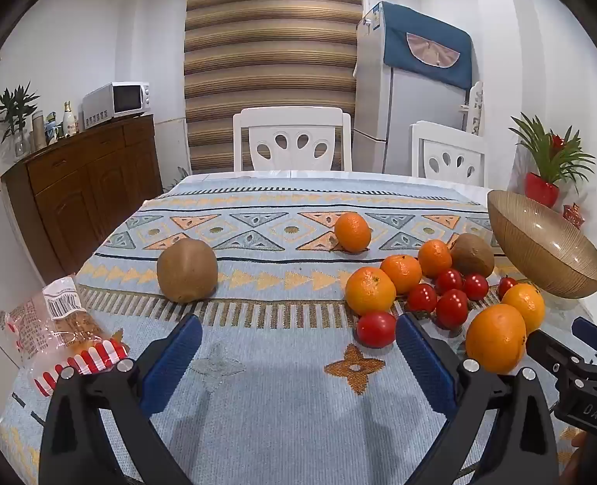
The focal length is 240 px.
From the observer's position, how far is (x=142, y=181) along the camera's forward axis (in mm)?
1361

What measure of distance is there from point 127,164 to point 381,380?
5.340 ft

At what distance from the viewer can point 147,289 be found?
206 millimetres

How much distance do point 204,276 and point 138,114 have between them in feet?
5.688

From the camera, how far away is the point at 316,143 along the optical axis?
2.302 ft

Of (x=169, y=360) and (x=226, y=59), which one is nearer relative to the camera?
(x=169, y=360)

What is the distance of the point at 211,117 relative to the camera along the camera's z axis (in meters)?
1.559

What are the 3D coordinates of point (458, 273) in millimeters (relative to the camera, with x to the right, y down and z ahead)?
(162, 30, 203)

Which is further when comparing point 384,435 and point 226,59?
point 226,59

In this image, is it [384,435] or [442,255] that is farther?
[442,255]

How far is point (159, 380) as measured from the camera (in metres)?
0.063

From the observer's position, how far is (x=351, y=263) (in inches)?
10.06

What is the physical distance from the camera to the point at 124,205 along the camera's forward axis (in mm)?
1177

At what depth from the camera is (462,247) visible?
0.713ft

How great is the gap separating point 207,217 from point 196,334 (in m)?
0.263

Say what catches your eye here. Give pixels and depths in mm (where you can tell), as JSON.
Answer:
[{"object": "wooden sideboard", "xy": [92, 179]}, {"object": "wrapped snack packet", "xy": [61, 330]}, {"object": "tomato", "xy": [376, 329], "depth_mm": 157}, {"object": "lone mandarin", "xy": [352, 231], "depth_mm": 254}]

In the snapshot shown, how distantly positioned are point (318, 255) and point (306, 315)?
8.8cm

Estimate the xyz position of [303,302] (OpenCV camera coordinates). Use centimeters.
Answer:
(0.5, 5.3, 20.6)
